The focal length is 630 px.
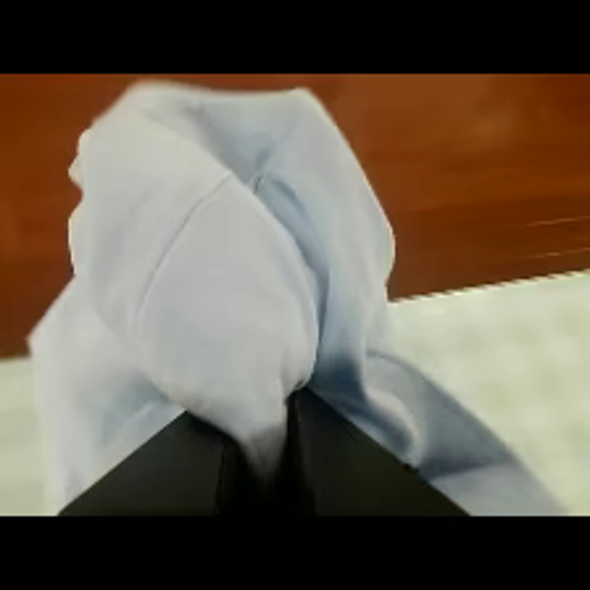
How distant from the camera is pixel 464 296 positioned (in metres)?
0.837

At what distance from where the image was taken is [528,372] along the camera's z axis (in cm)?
78.5

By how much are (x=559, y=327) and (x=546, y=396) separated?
0.112 m

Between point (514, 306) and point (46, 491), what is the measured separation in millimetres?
613

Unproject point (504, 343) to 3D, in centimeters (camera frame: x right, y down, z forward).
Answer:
(29.2, 4.9, 80.4)

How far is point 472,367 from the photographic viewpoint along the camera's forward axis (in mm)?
776

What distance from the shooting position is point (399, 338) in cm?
78.2

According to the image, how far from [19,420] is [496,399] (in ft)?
1.765

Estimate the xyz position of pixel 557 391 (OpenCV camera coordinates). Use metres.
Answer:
(0.346, 0.106, 0.776)

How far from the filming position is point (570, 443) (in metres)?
0.738

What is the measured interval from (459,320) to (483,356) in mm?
57

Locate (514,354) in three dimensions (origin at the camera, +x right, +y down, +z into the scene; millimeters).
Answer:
(303, 62, 798)

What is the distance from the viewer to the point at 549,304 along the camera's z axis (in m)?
0.852

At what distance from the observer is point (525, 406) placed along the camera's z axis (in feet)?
2.480

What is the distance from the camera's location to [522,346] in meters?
0.806

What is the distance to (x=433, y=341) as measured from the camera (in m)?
0.789

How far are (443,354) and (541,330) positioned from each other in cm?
14.8

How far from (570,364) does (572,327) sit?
60mm
